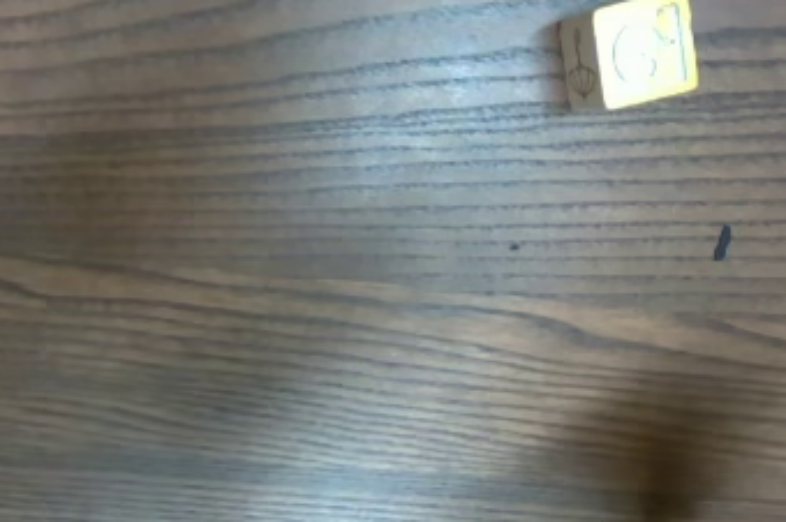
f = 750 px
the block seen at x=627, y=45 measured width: 38 millimeters
